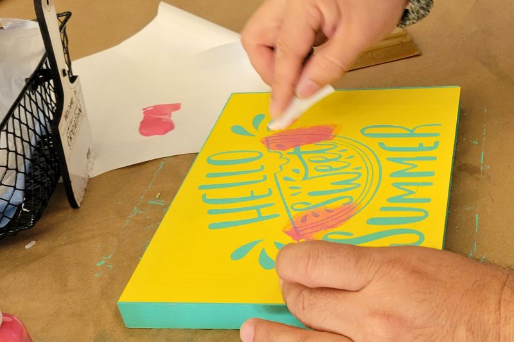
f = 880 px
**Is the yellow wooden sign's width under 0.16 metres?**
No.

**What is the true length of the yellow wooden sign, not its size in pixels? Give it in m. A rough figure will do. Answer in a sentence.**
In the real world, the longest dimension of the yellow wooden sign is about 0.33 metres.

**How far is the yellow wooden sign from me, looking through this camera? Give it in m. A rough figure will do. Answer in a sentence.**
The estimated depth of the yellow wooden sign from the camera is 0.76 metres.

